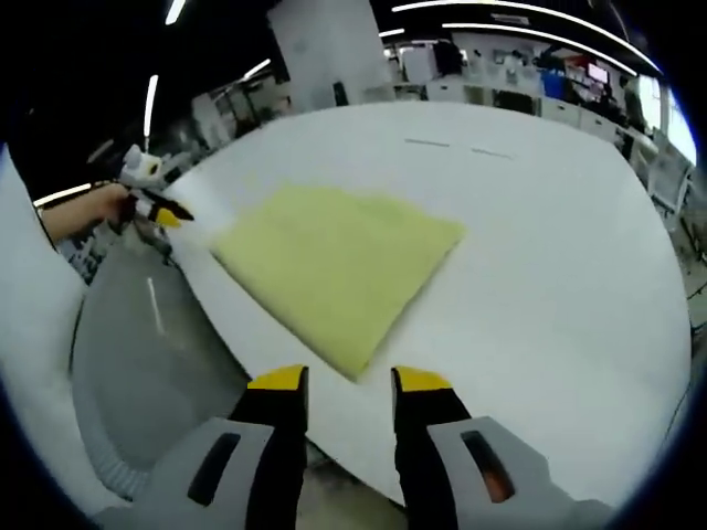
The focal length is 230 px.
Is the distance from the camera to pixel (424, 195) smaller than the distance from the camera to pixel (422, 243)?
A. Yes B. No

B. No

What's the distance from my viewpoint to pixel (223, 88)?
A. 354.2 cm B. 171.3 cm C. 732.5 cm D. 82.8 cm

A. 354.2 cm

Estimate how far from the lens pixel (209, 343) is.
A. 25.2 cm B. 44.2 cm

A. 25.2 cm

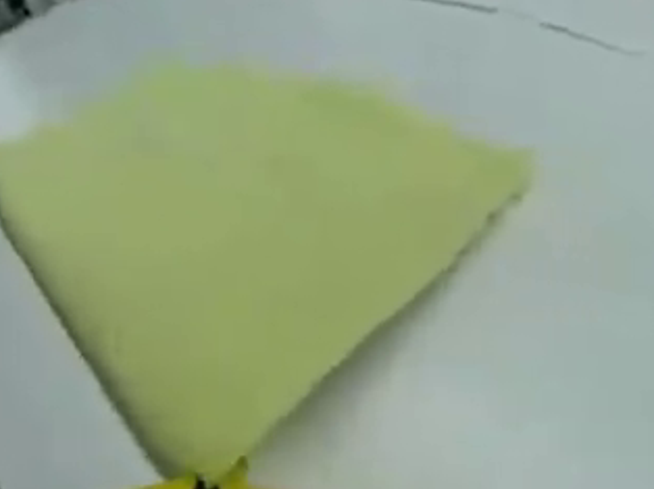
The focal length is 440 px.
Is the distance from the camera to pixel (94, 234) smaller than the distance from the camera to pixel (475, 113)?
A. Yes B. No

A. Yes

What's the distance from my viewpoint to pixel (121, 73)?
A. 10.5 cm B. 42.3 cm C. 26.6 cm D. 16.7 cm

B. 42.3 cm

Estimate how far from the lens pixel (411, 479) is.
A. 7.0 cm B. 12.0 cm

B. 12.0 cm

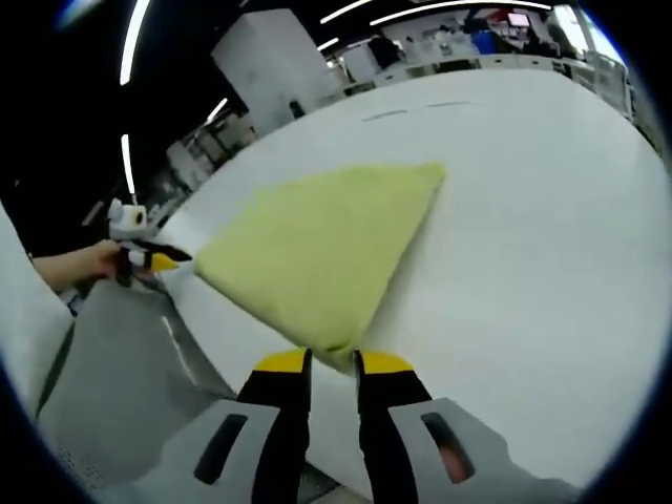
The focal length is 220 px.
Is the distance from the camera to pixel (187, 207) smaller than the distance from the camera to pixel (446, 124)?
A. No B. Yes

A. No

What's the distance from my viewpoint to pixel (276, 118)?
A. 421.9 cm B. 274.7 cm C. 648.0 cm

B. 274.7 cm

Estimate how far from the lens pixel (436, 168) is.
A. 7.7 cm B. 12.7 cm C. 4.7 cm D. 20.7 cm

D. 20.7 cm

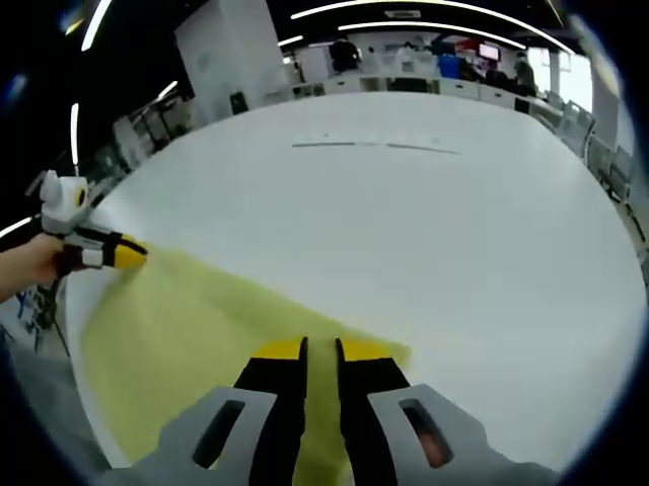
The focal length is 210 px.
Is the distance from the camera to pixel (461, 178) smaller than the distance from the camera to pixel (360, 97)?
A. Yes B. No

A. Yes

What's the distance from my viewpoint to pixel (422, 333)?
A. 7.8 cm B. 5.5 cm C. 11.3 cm

C. 11.3 cm

Estimate how far from the lens pixel (311, 316) is.
A. 7.7 cm B. 13.5 cm

B. 13.5 cm

